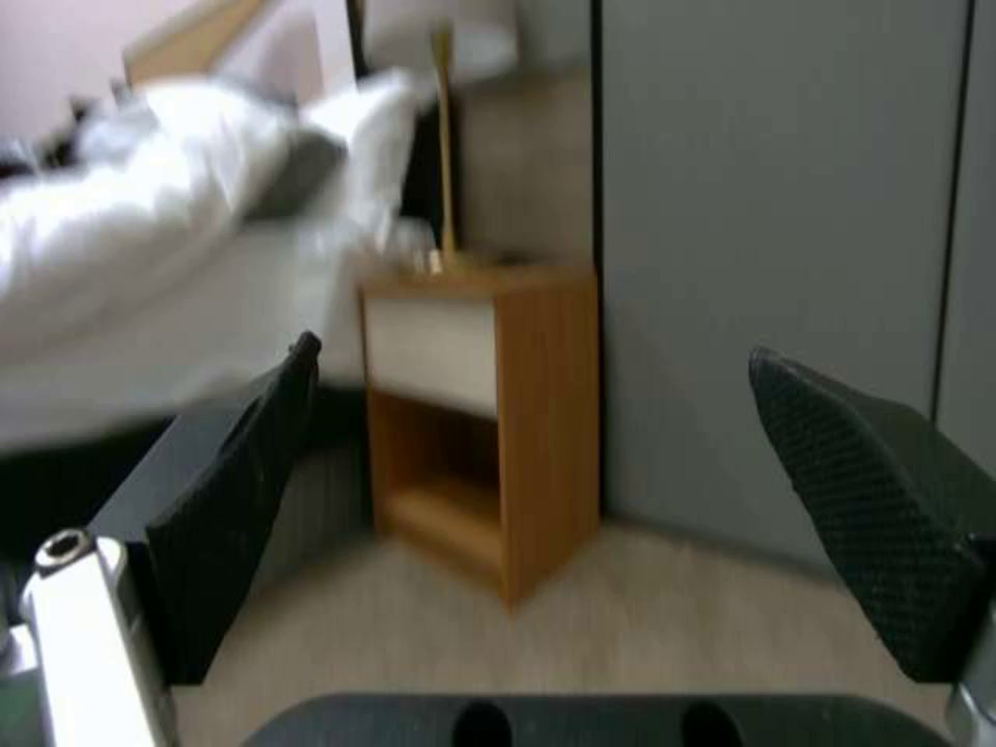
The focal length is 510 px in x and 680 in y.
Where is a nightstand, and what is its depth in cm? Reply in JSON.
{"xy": [482, 356], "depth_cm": 83.8}
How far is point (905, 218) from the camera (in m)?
0.768
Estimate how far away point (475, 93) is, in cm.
117.8
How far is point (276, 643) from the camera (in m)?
0.810
